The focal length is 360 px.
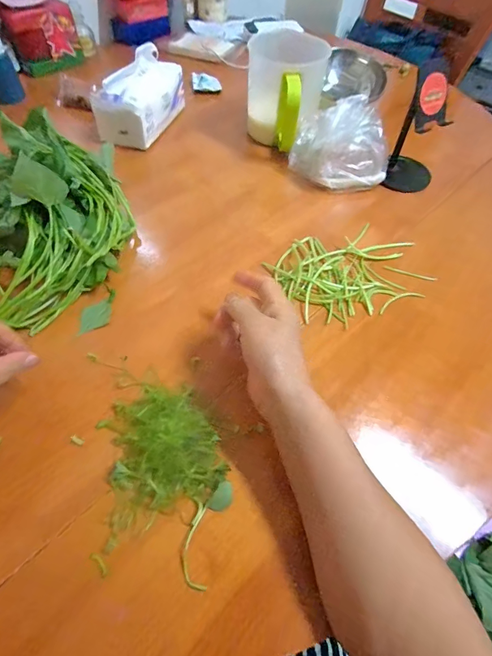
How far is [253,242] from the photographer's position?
493mm

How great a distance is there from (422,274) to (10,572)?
0.521m

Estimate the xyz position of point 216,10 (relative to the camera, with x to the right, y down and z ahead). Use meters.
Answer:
(-0.079, -0.867, 0.986)

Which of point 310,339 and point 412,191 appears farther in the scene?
point 412,191

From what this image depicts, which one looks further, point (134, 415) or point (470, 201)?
point (470, 201)

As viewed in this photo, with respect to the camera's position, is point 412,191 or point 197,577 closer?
point 197,577

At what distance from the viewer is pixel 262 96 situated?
601 mm

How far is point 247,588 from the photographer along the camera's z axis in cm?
28.1

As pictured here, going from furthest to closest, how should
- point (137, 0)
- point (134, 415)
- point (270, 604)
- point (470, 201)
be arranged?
point (137, 0) > point (470, 201) > point (134, 415) > point (270, 604)

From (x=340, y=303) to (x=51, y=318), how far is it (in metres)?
0.340

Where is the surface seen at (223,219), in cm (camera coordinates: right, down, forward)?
(-3.2, -15.3, 51.2)

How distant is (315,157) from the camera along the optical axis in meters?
0.561

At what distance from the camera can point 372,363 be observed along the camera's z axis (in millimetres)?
388

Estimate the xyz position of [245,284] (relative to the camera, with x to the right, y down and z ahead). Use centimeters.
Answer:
(-0.1, -4.4, 37.0)

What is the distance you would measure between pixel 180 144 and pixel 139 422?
20.03 inches

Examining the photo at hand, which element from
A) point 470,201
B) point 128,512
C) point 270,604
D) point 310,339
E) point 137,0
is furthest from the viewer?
point 137,0

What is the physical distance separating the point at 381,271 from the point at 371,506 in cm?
30.9

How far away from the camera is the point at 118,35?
2.989 ft

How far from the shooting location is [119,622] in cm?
26.4

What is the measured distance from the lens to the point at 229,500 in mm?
308

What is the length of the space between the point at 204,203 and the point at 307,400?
360 millimetres

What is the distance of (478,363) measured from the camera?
0.384 metres

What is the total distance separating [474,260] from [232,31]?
0.886 m
